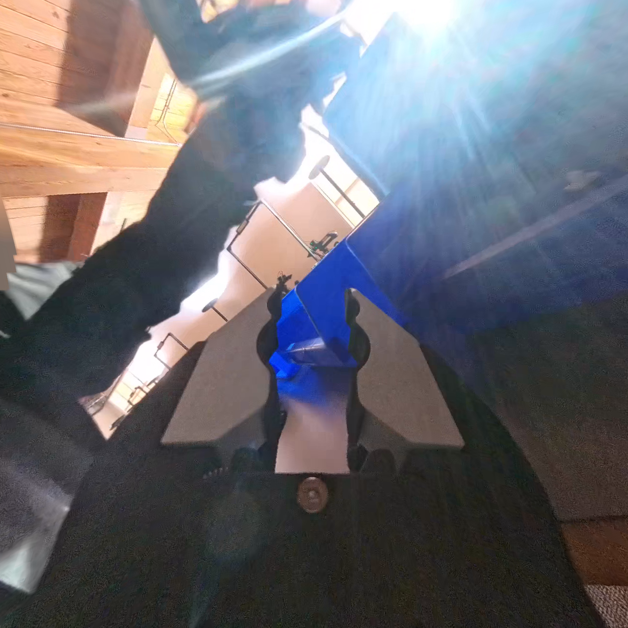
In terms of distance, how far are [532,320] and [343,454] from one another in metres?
0.14

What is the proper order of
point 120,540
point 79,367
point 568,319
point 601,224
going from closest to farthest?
point 120,540
point 601,224
point 568,319
point 79,367

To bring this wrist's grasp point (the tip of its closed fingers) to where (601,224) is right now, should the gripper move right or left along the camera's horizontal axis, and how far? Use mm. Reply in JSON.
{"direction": "right", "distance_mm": 104}

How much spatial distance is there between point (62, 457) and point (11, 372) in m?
0.09

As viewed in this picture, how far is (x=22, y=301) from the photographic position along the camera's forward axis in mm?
331

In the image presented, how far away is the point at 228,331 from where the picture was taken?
0.10 m

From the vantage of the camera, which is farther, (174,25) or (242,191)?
(242,191)

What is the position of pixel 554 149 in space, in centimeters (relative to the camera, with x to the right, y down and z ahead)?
(19.7, -13.5, 21.6)

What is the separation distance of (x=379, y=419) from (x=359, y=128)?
0.44 m

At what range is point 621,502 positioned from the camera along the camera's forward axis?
71mm

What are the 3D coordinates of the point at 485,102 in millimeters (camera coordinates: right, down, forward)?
(185, -228, 284)

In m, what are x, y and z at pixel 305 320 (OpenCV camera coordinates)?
(-0.014, 0.010, 0.422)

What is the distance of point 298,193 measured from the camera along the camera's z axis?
13.363ft

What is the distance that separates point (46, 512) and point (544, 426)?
0.34m

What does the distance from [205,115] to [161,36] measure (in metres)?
0.05

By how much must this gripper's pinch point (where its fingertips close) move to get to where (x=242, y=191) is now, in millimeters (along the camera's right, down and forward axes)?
(-75, -117, 131)

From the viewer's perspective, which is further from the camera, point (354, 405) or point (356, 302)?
point (356, 302)

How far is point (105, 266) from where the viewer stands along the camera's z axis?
273 millimetres

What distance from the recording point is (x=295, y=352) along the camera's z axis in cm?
31.0

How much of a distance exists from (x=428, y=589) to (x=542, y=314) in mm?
147

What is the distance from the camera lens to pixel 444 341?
191 mm

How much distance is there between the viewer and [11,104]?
6.550 feet

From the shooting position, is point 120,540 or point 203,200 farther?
point 203,200

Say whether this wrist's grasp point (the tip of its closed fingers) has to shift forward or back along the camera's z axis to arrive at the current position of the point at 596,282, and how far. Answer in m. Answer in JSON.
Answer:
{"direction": "back", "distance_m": 0.043}

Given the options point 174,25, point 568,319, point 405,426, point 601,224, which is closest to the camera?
point 405,426

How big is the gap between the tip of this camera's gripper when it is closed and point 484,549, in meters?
0.12

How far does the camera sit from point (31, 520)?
7.20 inches
